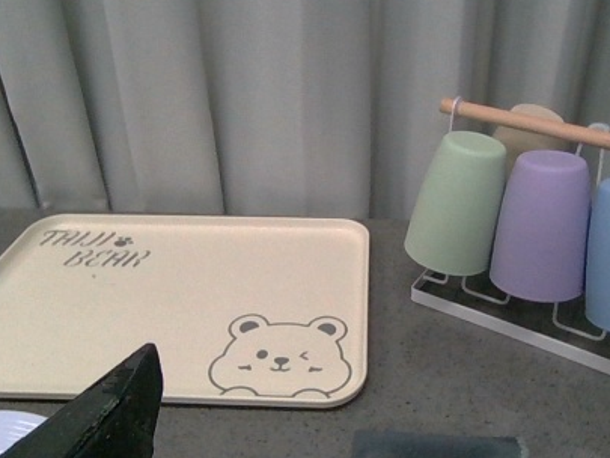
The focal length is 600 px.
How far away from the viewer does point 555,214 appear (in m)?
0.44

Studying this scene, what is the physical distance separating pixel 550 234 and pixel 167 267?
1.262ft

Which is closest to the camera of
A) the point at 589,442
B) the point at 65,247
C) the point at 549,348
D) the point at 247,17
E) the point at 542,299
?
the point at 589,442

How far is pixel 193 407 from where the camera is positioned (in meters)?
0.47

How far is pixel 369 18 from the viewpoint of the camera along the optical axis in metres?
0.61

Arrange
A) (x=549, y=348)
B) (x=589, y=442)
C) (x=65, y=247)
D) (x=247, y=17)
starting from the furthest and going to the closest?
1. (x=65, y=247)
2. (x=247, y=17)
3. (x=549, y=348)
4. (x=589, y=442)

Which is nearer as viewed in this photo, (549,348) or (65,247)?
(549,348)

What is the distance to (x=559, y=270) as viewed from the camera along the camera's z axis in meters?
0.45

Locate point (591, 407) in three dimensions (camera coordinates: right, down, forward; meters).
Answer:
(0.220, 0.138, 0.446)

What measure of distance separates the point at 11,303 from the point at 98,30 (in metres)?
0.29

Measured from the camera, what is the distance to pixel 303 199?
2.323 ft

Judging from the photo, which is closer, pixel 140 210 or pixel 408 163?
pixel 408 163

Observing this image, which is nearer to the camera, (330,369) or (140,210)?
(330,369)

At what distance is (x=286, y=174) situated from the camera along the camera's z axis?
0.69 meters

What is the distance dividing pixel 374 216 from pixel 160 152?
26.1 centimetres

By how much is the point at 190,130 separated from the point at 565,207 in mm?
408

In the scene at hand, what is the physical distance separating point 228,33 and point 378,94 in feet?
0.57

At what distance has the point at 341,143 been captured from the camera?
67.3 centimetres

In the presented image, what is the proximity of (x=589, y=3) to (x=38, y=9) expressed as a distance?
55.6 centimetres

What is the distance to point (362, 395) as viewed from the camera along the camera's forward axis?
47.0 centimetres

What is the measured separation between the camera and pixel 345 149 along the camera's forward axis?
26.72 inches

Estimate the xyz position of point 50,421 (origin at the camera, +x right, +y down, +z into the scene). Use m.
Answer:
(-0.033, 0.025, 0.081)

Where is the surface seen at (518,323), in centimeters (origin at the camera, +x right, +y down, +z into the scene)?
(19.1, 8.4, 52.2)
